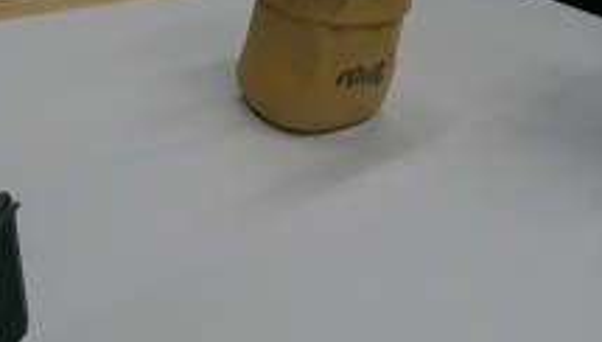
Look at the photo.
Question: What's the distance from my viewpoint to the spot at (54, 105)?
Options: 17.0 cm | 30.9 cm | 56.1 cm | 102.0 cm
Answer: 30.9 cm

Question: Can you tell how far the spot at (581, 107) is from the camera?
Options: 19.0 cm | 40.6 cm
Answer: 40.6 cm

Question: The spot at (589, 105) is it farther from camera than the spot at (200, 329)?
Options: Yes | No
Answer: Yes

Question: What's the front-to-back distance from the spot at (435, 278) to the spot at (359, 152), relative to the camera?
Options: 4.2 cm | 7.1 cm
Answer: 7.1 cm

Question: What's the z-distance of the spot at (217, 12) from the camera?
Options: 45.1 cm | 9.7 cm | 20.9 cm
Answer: 45.1 cm

